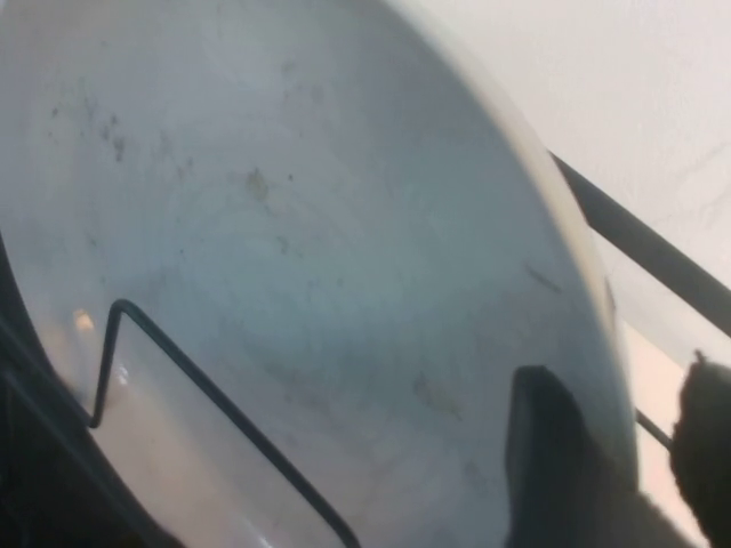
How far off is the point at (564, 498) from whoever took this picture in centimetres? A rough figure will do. 7
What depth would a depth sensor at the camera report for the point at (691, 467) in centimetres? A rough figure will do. 11
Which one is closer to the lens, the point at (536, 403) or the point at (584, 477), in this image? point at (584, 477)
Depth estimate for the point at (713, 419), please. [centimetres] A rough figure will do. 11
